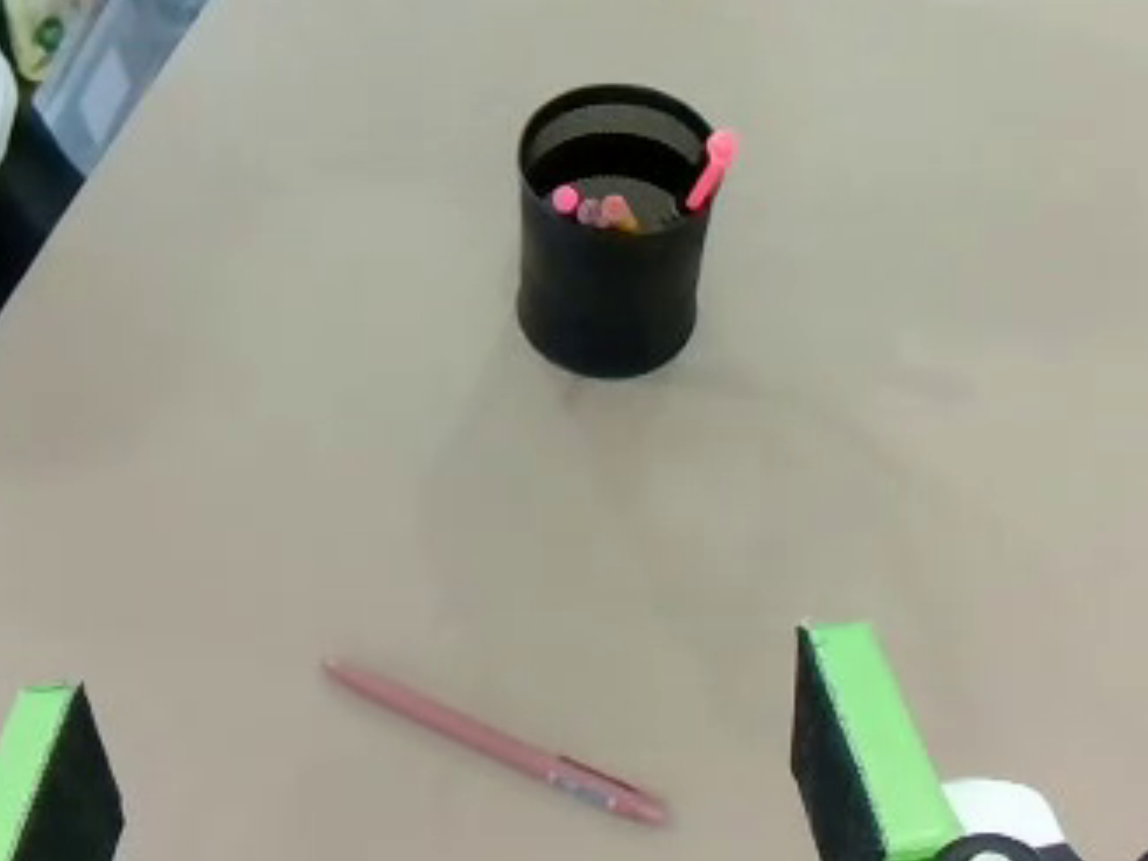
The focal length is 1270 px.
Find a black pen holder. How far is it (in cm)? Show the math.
Pixel: (607, 299)
Opposite edges: (614, 85), (614, 376)
Apparent span = 376 - 85 = 291 px
Physical span ≈ 12.5 cm
Depth = focal length * physical span / apparent span = 1270 * 12.5 / 291 = 54.6 cm
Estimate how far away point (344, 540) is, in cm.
51.9
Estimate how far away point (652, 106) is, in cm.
52.4
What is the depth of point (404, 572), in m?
0.509
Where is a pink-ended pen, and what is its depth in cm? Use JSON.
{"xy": [379, 691], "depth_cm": 47.7}
